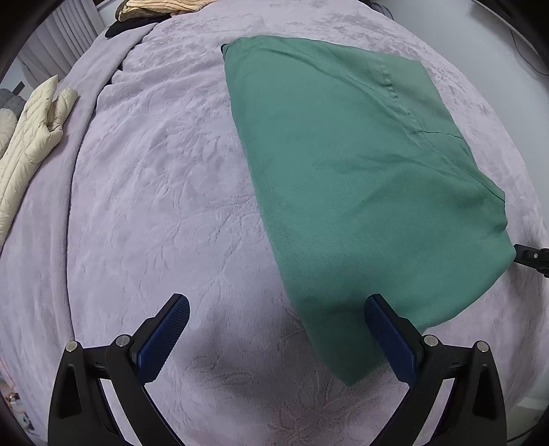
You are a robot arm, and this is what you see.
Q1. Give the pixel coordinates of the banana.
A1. Banana not visible

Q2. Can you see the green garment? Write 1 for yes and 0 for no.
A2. 1

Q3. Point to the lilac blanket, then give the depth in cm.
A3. x=154, y=205, 18.5 cm

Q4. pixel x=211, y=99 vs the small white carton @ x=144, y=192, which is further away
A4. Not in view

